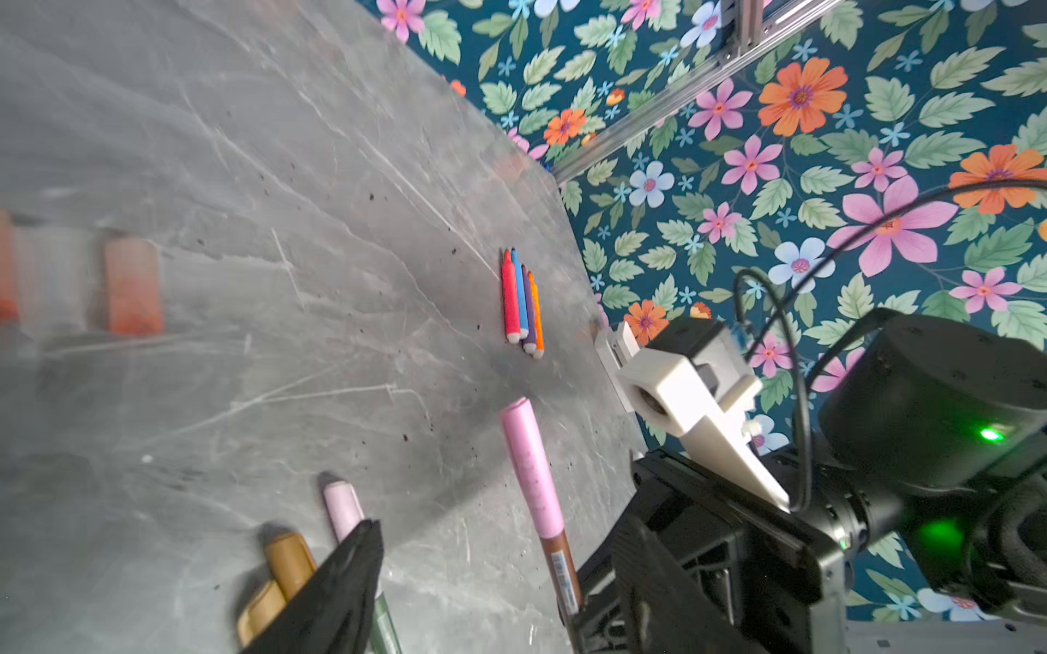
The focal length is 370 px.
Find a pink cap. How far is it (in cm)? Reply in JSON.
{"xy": [518, 416], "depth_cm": 14.6}
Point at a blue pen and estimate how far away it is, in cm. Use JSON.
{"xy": [521, 296], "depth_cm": 43.4}
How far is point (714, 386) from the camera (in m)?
0.163
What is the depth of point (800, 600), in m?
0.148
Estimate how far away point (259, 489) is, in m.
0.170
